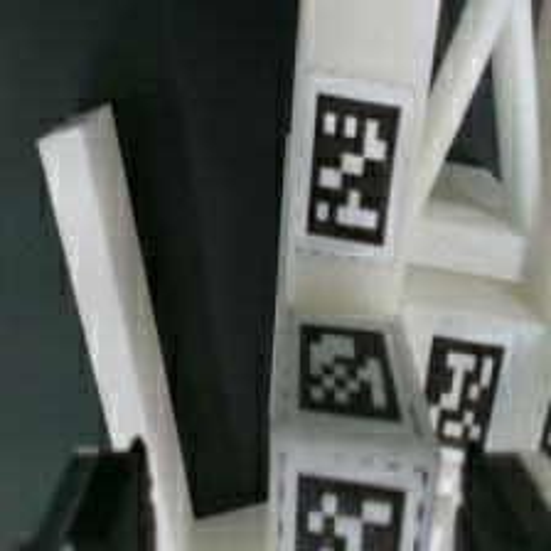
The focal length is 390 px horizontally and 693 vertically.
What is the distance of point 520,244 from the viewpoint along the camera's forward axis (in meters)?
0.109

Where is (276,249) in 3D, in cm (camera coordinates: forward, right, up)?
(20.7, -0.1, 0.6)

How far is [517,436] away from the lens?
0.111 meters

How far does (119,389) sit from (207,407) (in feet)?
0.174

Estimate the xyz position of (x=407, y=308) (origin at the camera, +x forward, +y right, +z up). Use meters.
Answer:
(0.105, 0.034, -0.006)

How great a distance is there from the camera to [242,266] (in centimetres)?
20.9

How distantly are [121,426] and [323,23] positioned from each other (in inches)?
6.34

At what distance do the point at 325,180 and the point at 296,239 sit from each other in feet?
0.037

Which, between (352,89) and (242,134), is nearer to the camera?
(352,89)

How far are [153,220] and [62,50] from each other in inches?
2.38

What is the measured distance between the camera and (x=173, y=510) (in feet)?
0.724

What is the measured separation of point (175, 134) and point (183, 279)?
4.4 cm

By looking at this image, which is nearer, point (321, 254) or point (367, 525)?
point (367, 525)

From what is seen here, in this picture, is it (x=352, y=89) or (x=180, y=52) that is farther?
(x=180, y=52)

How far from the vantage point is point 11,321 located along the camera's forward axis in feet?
0.712

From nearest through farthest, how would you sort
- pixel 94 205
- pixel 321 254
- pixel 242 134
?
pixel 321 254 → pixel 94 205 → pixel 242 134

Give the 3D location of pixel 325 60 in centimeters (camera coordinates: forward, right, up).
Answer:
(9.0, 1.1, 2.7)

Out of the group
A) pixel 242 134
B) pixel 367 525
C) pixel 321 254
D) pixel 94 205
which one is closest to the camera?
pixel 367 525

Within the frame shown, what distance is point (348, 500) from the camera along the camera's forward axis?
7.5cm

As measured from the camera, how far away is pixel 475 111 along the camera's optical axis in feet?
0.615

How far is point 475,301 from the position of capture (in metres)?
0.107

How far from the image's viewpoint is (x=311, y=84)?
0.299 feet

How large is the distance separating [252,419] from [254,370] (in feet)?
0.062
